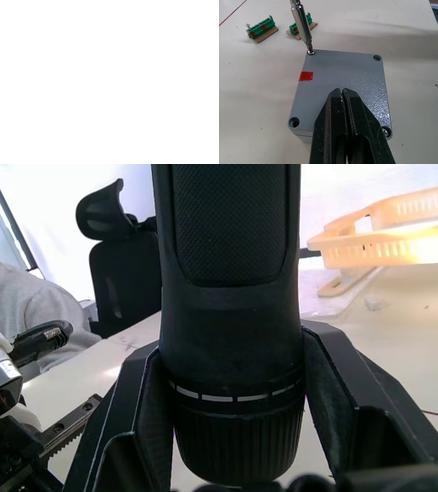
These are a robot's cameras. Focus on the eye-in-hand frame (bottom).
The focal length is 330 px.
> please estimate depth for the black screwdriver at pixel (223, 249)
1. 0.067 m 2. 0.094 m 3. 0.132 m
1.
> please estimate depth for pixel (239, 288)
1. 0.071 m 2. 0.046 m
1.
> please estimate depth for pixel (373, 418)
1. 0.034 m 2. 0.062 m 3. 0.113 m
2.
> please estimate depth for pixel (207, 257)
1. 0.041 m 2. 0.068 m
2.
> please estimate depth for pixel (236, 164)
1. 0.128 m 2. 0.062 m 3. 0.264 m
2.
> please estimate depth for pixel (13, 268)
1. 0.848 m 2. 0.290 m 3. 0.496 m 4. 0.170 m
1.
